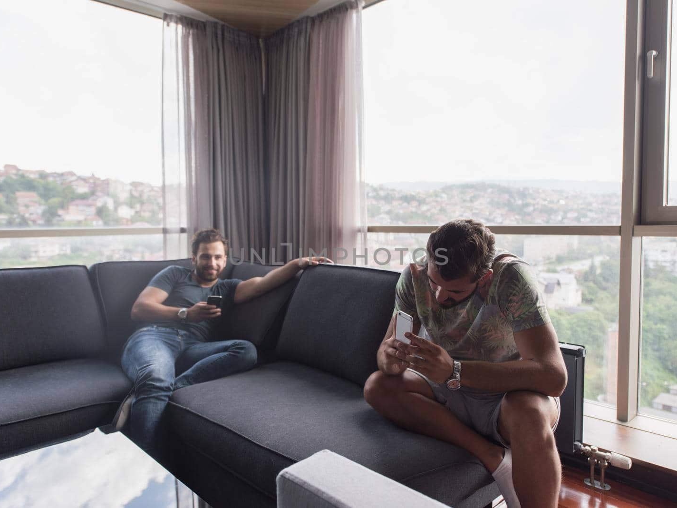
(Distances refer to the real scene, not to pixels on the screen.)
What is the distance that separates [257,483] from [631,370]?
1758 mm

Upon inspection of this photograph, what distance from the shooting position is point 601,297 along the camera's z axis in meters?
2.42

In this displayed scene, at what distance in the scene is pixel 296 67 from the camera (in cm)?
356

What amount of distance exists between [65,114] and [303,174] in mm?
1527

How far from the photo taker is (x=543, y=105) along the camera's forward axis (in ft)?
8.45

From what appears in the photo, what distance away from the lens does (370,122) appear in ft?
11.1

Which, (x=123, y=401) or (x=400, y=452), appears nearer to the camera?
(x=400, y=452)

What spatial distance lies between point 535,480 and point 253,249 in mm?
2842

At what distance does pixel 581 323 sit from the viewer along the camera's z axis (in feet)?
8.23

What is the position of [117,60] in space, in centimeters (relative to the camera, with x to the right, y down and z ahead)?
(-147, -128, 334)

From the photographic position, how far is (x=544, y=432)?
4.26 ft

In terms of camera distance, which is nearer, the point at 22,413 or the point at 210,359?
the point at 22,413

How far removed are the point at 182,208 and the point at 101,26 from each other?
1264 millimetres

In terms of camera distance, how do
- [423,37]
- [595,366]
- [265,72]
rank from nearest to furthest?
[595,366] → [423,37] → [265,72]

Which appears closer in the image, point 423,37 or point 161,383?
point 161,383

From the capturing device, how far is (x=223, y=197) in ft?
11.9

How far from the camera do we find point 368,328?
1.88m

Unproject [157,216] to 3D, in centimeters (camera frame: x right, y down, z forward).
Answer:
(-126, -26, 350)

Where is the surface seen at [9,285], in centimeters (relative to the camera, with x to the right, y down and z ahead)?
(-144, 14, 221)

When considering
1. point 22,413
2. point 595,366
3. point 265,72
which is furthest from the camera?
point 265,72

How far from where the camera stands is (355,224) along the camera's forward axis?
323 cm

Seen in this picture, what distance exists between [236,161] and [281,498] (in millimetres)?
3108

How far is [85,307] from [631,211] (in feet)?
8.20
